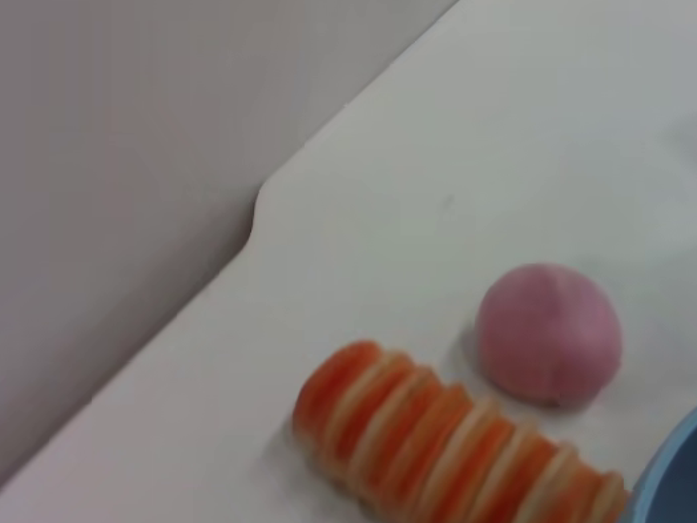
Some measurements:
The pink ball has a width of 63 millimetres.
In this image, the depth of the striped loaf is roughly 300 millimetres.
